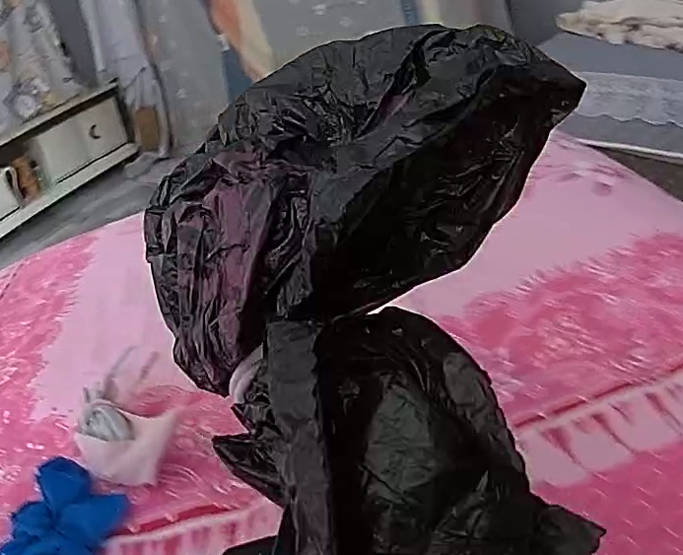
### distance from camera to pixel <299, 71>? Use millimeters. Use a full sentence.
The camera sees pixel <299, 71> at a depth of 135 mm.

### distance from camera to pixel <271, 307>? Use millimeters. Use a full sentence.
The camera sees pixel <271, 307> at a depth of 116 mm.

### distance from camera to pixel <660, 411>? Use millimeters. Use a full sentence.
The camera sees pixel <660, 411> at a depth of 274 mm.

### distance from camera to pixel <364, 245>? Use millimeters. Use a full sentence.
The camera sees pixel <364, 245> at a depth of 106 mm.

### distance from camera to pixel <20, 213>? Use millimeters. Use a full sentence.
The camera sees pixel <20, 213> at a depth of 2582 mm.

### distance from camera to pixel <272, 283>? Use millimeters. Use a full sentence.
The camera sees pixel <272, 283> at a depth of 114 mm.

### What's the depth to pixel <49, 217>? Use millimeters. Use a full sentence.
Pixel <49, 217> is at a depth of 2725 mm.

### Taking depth into account, what's the distance between pixel <660, 411> and pixel <49, 217>? Use millimeters. Use a full sentence.
Pixel <660, 411> and pixel <49, 217> are 2948 mm apart.

